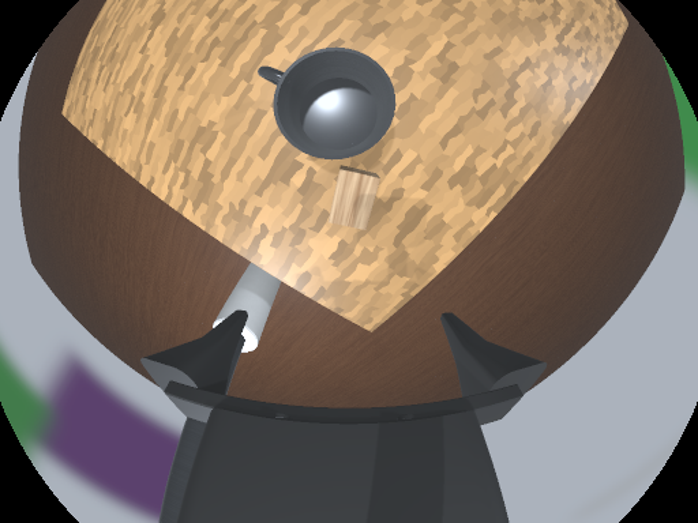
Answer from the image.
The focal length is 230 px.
Q1. The mug near (333, 102) is how far from the block near (353, 198)? No need to be exact.
A1. approx 0.11 m

Q2. Tell me if pixel (419, 273) is farther away than the block near (353, 198). Answer yes or no.
A2. Yes

Q3. closer to camera: pixel (415, 316) or the mug near (333, 102)?
A3. That would be the mug near (333, 102).

Q4. distance from camera to pixel (228, 283)? No need to be exact.
A4. Depth: 1.50 m.

Q5. Check whether pixel (269, 390) lies at a greater depth than pixel (530, 214). Answer yes or no.
A5. Yes

Q6. How far from the camera would you say pixel (412, 206) is? No need to be exact.
A6. 0.28 m from the camera.

